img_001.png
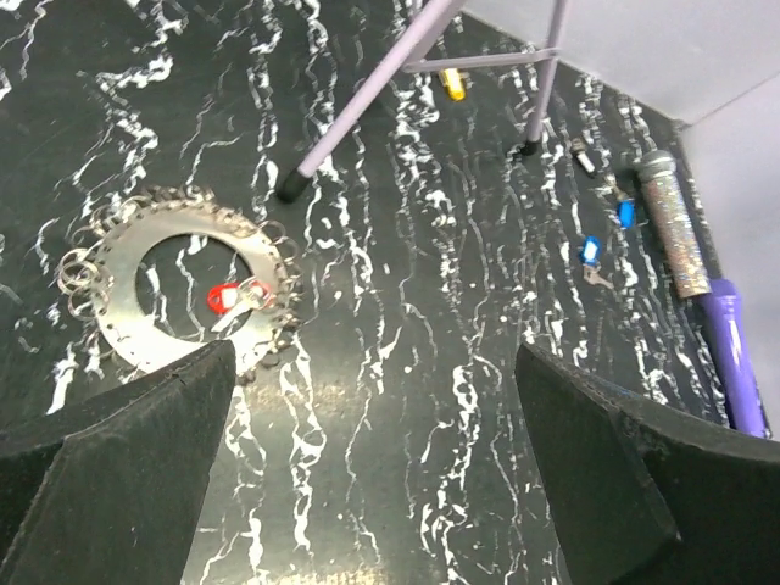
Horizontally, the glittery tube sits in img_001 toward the right.
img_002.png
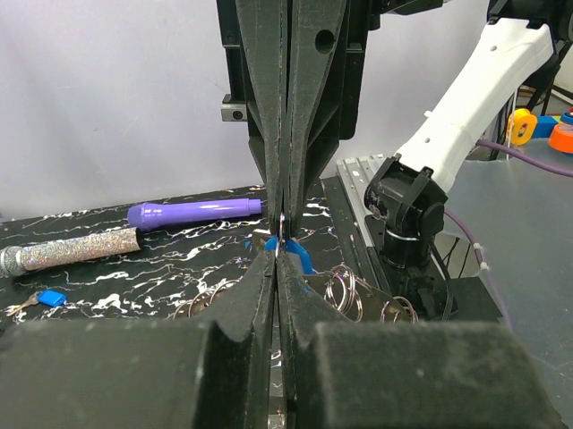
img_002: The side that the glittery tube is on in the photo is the left.
